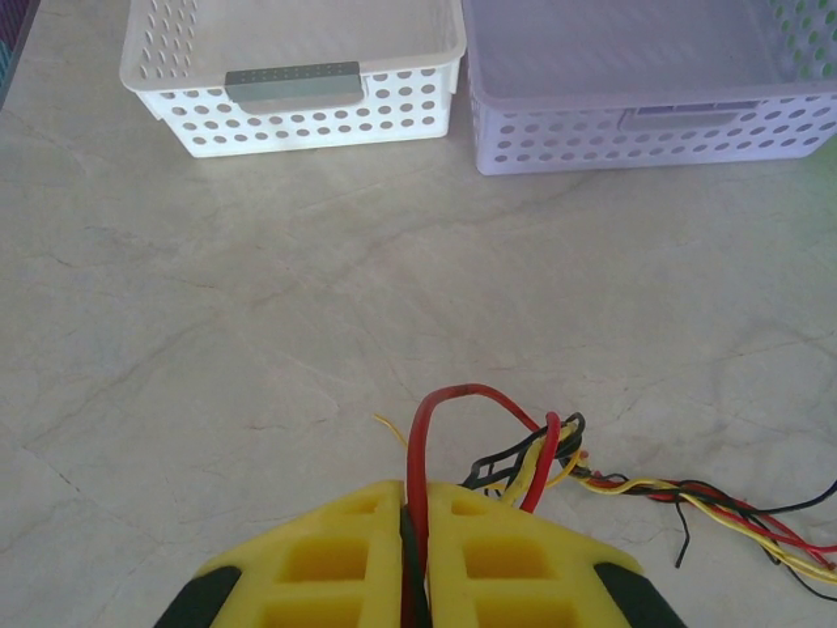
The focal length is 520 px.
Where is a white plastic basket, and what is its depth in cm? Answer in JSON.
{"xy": [245, 77], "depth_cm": 29.7}
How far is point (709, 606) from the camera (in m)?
0.267
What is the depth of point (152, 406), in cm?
31.6
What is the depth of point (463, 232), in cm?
35.1
